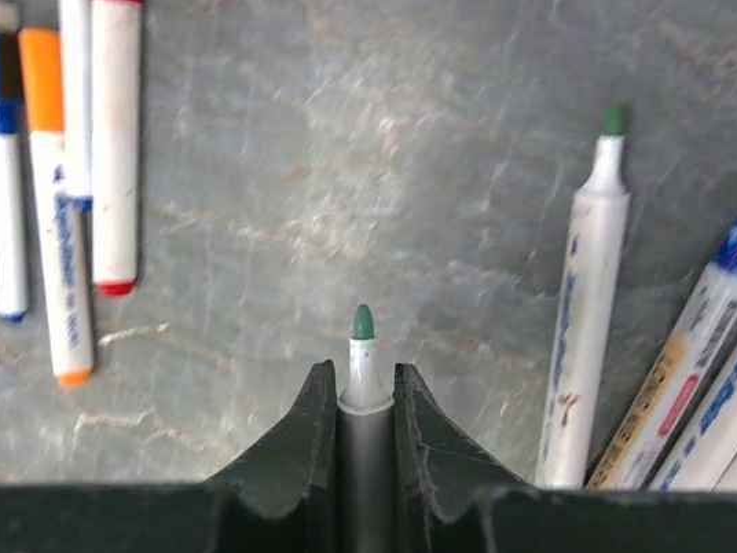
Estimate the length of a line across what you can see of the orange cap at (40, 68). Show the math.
Actual size: about 3.0 cm
Edges: (38, 28), (44, 132)
Apparent size = sqrt((44 - 38)^2 + (132 - 28)^2) = 104 px
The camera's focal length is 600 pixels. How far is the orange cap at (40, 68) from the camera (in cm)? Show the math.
Distance from the camera = focal length * actual size / apparent size = 600 * 3.0 / 104 = 17.3 cm
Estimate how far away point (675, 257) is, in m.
0.147
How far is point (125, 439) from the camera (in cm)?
23.4
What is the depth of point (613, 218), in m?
0.140
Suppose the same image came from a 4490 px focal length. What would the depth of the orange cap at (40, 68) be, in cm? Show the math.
Distance from the camera = focal length * actual size / apparent size = 4490 * 3.0 / 104 = 129.5 cm
